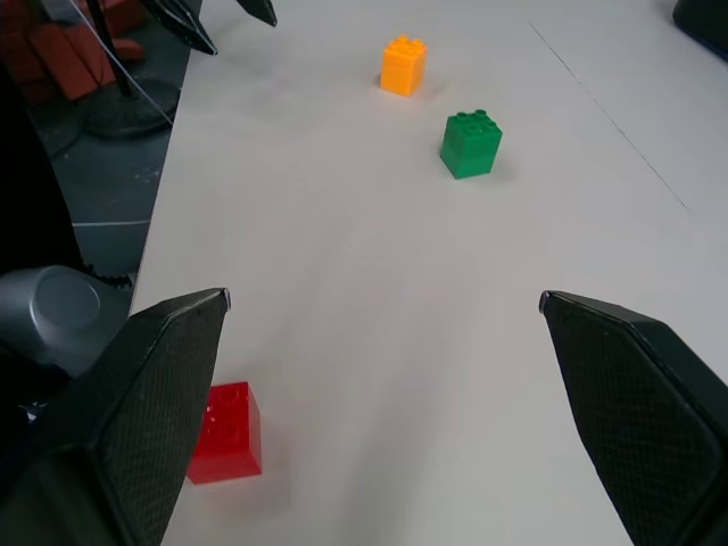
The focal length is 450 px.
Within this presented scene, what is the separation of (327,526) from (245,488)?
0.040m

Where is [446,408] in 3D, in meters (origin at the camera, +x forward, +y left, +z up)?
(0.226, -0.045, -0.069)

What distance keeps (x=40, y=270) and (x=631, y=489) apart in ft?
1.496

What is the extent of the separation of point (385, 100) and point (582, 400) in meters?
0.371

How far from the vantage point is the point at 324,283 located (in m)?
0.278

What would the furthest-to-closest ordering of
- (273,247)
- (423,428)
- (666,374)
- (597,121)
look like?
1. (597,121)
2. (273,247)
3. (423,428)
4. (666,374)

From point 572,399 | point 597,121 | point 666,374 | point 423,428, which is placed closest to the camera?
point 666,374

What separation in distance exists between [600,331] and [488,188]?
0.276 metres

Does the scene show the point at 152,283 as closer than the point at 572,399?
No

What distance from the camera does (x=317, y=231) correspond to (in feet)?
1.008

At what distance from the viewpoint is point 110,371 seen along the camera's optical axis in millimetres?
61

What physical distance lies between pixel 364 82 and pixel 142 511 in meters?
0.423

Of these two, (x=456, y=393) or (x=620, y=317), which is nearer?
(x=620, y=317)

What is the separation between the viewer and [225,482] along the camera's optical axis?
201 millimetres

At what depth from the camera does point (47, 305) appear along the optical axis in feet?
1.228

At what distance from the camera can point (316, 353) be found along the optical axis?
0.806 ft

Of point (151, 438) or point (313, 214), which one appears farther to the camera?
point (313, 214)

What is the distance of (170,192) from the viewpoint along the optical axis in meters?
0.330

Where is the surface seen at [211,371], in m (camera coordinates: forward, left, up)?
(0.090, 0.030, -0.020)

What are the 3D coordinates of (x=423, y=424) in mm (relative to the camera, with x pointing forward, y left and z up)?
(222, -33, -75)

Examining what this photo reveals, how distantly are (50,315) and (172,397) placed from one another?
379 millimetres

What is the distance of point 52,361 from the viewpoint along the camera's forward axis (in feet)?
1.239

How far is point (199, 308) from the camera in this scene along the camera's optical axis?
0.084 m
